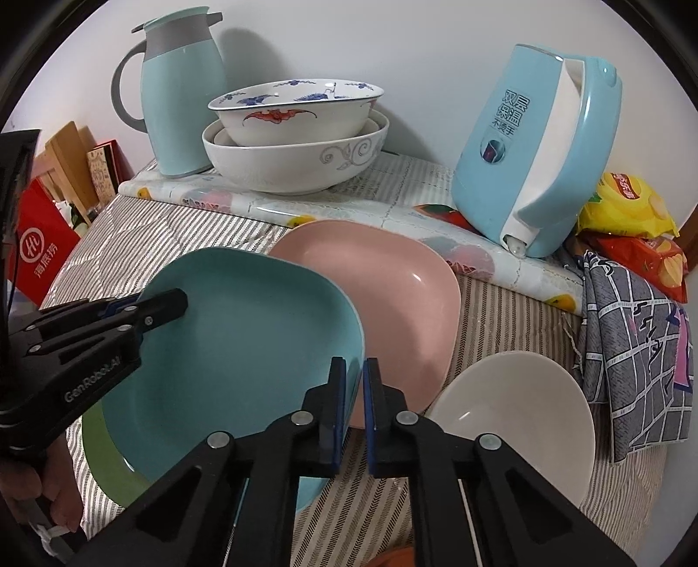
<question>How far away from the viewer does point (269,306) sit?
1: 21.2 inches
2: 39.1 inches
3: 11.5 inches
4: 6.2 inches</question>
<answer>4: 6.2 inches</answer>
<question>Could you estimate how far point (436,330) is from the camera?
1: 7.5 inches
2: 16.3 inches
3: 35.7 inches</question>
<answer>1: 7.5 inches</answer>
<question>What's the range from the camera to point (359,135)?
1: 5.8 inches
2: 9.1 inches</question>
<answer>2: 9.1 inches</answer>
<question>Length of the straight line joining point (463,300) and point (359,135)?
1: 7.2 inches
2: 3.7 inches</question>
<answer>1: 7.2 inches</answer>
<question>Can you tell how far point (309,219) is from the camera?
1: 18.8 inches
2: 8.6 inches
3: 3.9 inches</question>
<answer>2: 8.6 inches</answer>
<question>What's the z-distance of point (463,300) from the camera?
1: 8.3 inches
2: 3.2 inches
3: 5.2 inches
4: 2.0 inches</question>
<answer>1: 8.3 inches</answer>
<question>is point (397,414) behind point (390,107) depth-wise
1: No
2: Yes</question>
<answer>1: No</answer>
